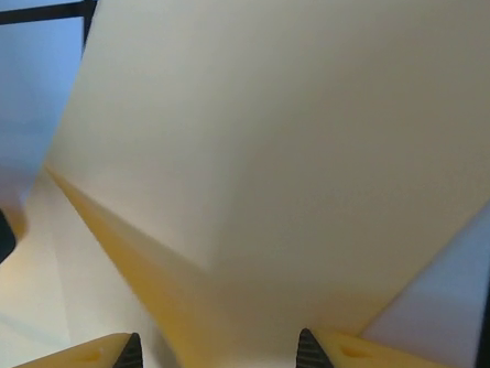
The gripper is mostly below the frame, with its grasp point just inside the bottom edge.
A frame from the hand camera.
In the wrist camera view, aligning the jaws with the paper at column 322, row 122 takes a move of 20 mm to the right and 46 mm up.
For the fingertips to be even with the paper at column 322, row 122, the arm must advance 16 mm.
